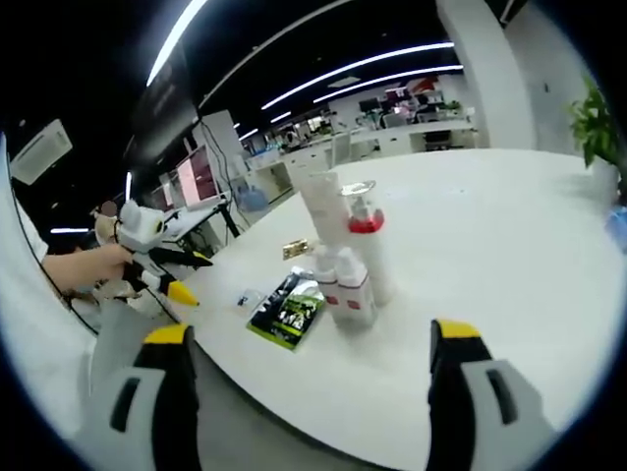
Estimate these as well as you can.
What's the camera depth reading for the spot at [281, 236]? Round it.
0.6 m
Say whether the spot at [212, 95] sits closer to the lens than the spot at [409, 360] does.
no
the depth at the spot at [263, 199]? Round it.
3.6 m
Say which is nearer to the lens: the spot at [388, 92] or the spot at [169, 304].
the spot at [169, 304]
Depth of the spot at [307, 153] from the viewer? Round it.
2.8 m
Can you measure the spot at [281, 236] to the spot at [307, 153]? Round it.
2.5 m
